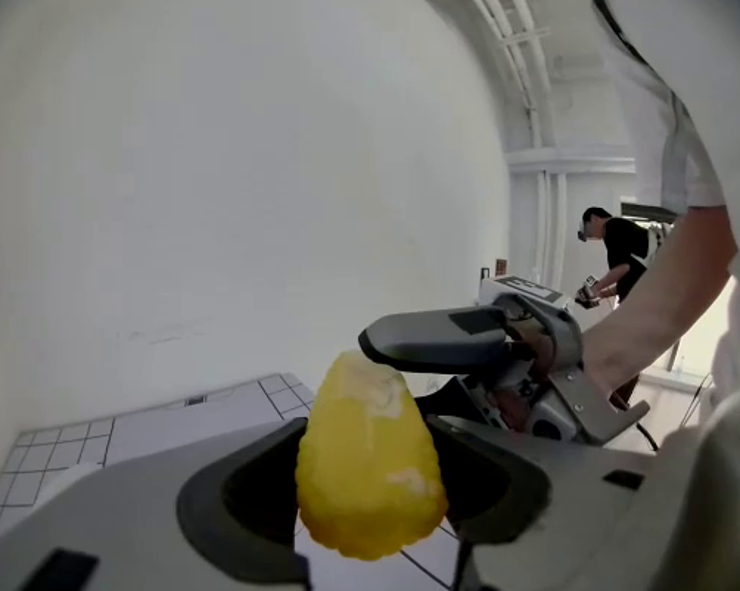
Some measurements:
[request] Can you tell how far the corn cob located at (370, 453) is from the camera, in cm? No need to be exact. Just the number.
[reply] 7
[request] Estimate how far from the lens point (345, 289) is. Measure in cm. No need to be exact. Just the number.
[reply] 59
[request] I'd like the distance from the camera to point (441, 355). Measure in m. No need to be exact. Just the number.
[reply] 0.11
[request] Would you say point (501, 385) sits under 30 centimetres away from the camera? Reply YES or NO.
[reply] YES
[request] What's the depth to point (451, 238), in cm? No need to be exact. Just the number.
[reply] 101
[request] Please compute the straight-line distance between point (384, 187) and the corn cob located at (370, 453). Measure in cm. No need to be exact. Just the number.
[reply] 70
